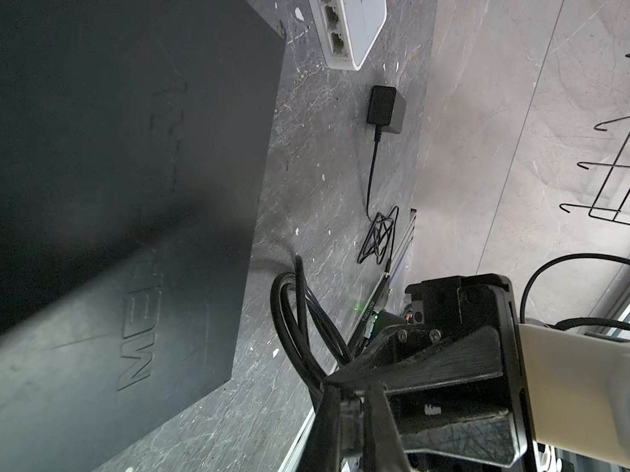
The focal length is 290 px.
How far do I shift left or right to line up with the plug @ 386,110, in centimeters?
right by 3.7
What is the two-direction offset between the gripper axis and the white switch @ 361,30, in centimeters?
right by 0.9 / up by 12.0
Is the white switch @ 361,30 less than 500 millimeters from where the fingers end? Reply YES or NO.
YES
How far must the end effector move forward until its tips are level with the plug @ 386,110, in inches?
9.9
